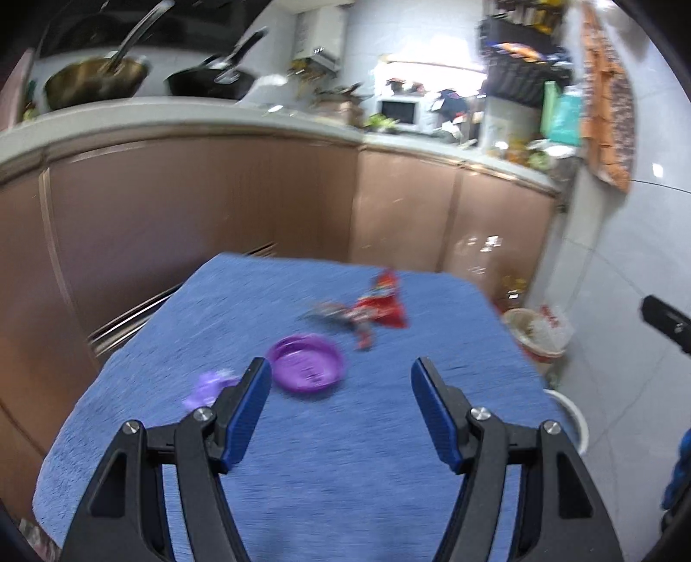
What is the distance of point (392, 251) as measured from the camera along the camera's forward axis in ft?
4.08

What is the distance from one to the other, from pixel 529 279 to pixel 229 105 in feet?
4.13

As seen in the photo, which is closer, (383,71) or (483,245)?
(483,245)

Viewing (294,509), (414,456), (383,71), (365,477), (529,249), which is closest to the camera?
(294,509)

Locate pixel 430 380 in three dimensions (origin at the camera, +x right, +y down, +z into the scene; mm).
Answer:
(34, 35, 95)

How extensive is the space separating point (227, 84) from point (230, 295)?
2.173 ft

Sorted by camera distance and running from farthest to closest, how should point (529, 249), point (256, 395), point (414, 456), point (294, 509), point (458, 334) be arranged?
point (529, 249)
point (458, 334)
point (414, 456)
point (294, 509)
point (256, 395)

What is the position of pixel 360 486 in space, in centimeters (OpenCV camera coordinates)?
(1.5, 16.4, 17.8)

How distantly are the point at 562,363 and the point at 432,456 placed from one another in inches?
34.88

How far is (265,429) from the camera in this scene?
0.719ft

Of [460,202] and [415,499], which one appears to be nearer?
[415,499]

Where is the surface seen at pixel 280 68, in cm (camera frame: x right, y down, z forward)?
(-35.2, -126.9, 108.9)

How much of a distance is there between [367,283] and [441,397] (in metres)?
0.41

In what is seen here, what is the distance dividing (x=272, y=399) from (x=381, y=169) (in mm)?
1099

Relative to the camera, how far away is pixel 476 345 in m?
0.36

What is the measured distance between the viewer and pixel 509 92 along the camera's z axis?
3.112ft

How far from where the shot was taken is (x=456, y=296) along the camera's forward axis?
487mm

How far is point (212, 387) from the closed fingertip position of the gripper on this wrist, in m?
0.15

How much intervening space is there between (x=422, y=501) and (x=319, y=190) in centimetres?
92.1

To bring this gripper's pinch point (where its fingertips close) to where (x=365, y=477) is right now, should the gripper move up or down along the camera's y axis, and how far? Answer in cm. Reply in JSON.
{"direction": "down", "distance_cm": 12.5}

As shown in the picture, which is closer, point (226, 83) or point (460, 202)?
point (226, 83)

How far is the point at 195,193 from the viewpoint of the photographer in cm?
45.8

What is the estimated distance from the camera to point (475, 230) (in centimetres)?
102.4

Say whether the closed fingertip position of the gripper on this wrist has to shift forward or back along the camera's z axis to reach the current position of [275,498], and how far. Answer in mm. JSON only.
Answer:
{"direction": "forward", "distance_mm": 30}

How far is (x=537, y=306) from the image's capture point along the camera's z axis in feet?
2.86

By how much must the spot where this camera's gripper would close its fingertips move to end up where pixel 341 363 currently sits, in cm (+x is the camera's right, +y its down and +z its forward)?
(-0.1, 4.8, 16.5)

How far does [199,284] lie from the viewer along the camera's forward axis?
1.421 ft
